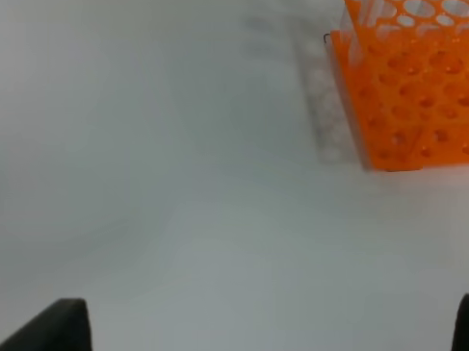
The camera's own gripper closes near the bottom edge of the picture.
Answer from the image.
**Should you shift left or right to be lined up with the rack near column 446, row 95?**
right

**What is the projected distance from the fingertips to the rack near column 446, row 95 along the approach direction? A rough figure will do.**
349 mm

